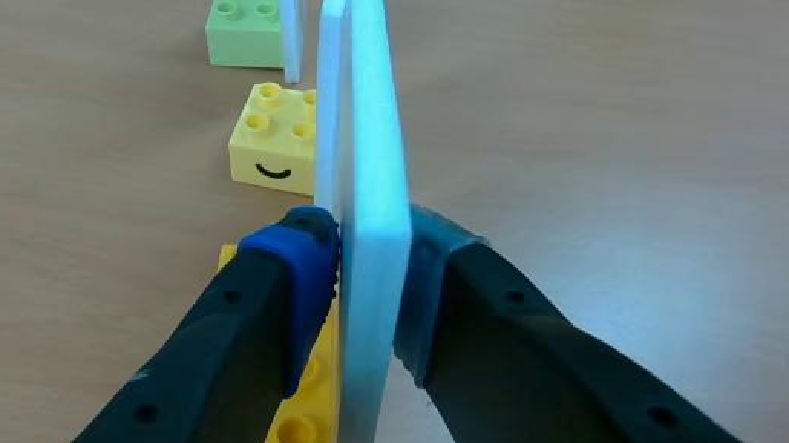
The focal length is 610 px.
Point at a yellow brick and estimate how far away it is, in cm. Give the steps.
Location: (270, 146)
Opposite edges: (267, 185), (285, 89)
Span in pixels = sqrt((285 - 267)**2 + (185 - 89)**2) = 98 px
Physical span ~ 3.4 cm
Distance = focal length * physical span / span in pixels = 610 * 3.4 / 98 = 21.2 cm
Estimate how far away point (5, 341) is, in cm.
17.1
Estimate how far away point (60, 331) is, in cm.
17.3
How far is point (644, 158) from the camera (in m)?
0.226
